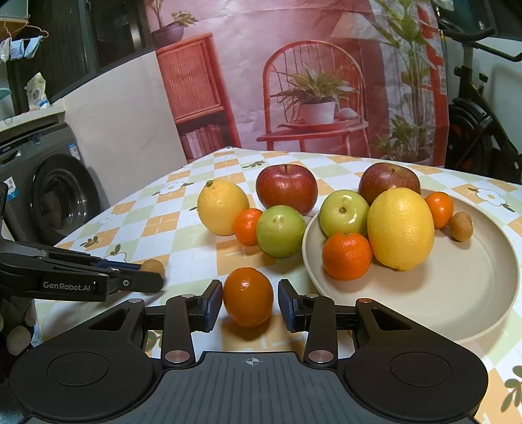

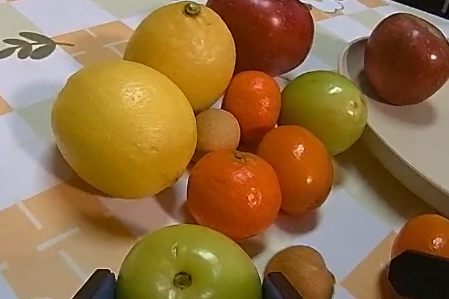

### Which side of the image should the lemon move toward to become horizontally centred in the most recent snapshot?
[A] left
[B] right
B

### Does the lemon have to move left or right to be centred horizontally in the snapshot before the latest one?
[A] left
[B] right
A

